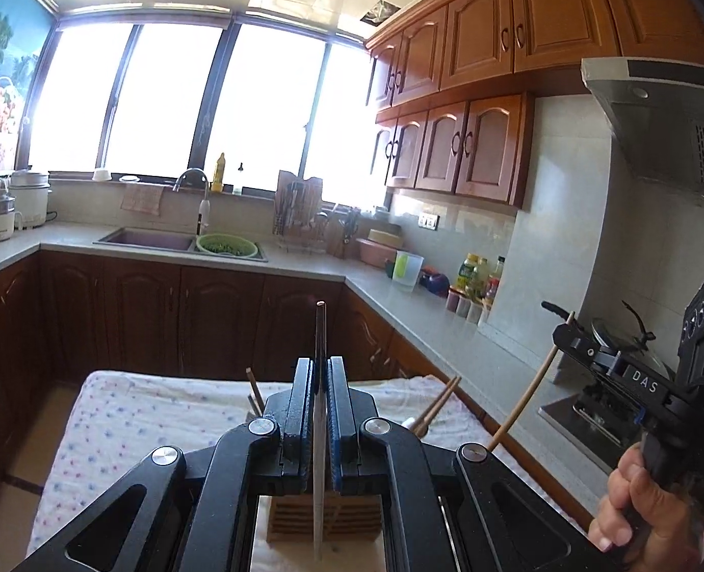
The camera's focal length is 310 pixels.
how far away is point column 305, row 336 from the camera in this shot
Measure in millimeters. 1445 millimeters
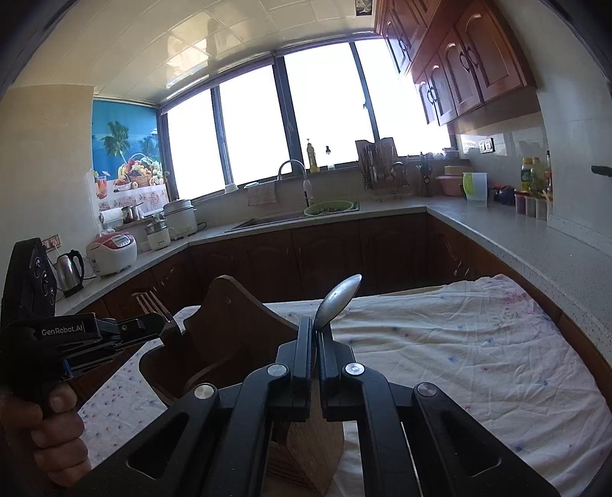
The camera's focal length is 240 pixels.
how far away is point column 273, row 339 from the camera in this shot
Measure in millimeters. 147 millimeters
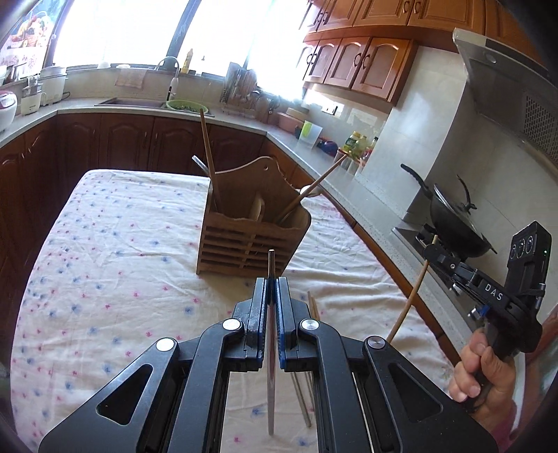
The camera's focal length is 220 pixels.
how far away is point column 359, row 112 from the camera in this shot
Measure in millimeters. 1277 millimeters
